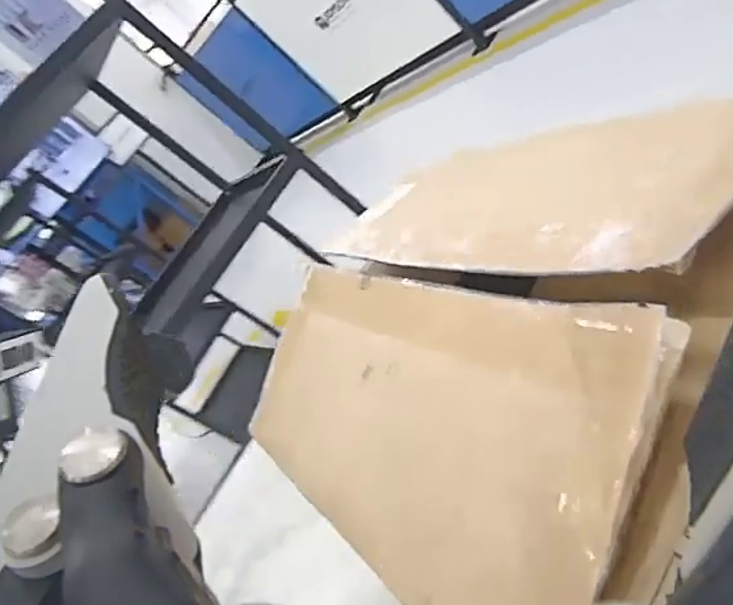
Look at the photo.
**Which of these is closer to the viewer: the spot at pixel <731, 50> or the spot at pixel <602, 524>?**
That would be the spot at pixel <602, 524>.

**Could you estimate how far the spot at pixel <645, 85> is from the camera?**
It's roughly 1748 mm from the lens.

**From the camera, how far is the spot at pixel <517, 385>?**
Close to 225 mm.

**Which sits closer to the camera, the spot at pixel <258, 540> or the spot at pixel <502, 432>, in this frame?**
The spot at pixel <502, 432> sits closer.

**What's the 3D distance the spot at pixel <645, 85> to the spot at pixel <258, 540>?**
Somewhere around 1650 mm.

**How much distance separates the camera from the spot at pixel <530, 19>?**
I'd say 2835 mm.

